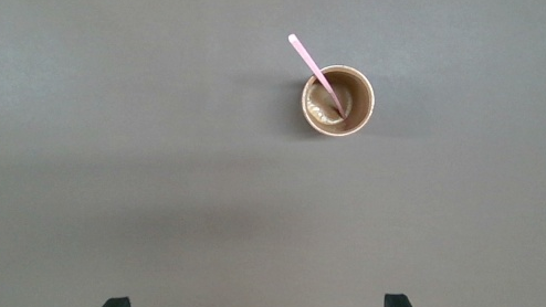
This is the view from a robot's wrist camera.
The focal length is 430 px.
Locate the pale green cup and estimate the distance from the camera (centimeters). I'd need a view that shows the pale green cup, and this one doesn't.
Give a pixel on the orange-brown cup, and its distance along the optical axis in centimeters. 350,113, 57.6 cm
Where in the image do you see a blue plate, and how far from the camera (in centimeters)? I can't find the blue plate in this picture.
